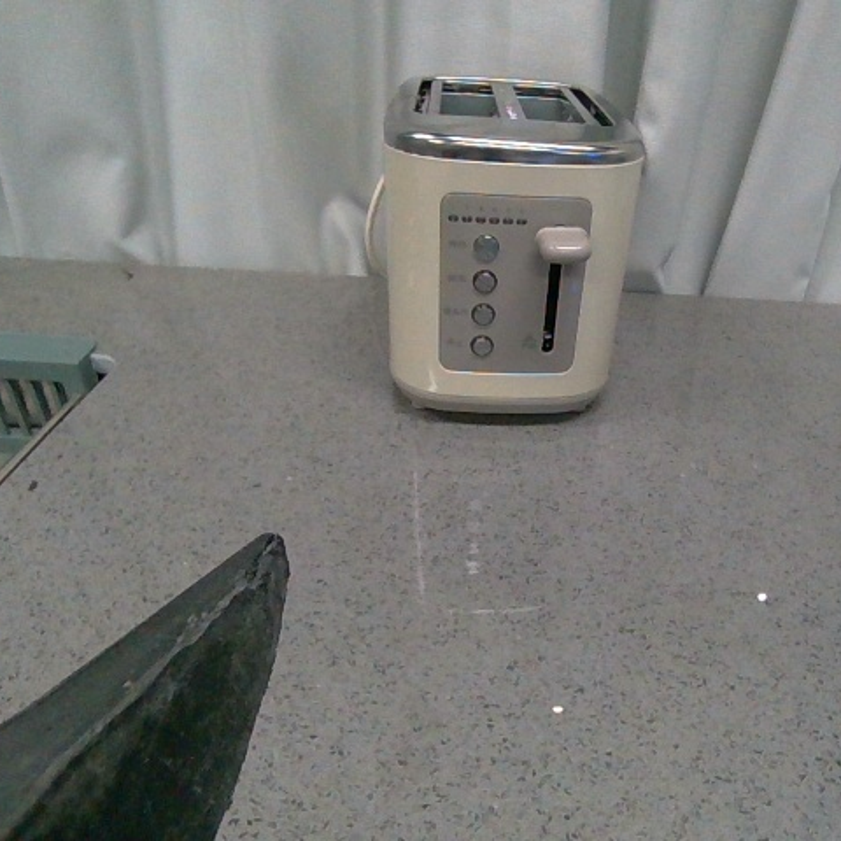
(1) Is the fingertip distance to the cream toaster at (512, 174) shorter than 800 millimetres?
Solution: yes
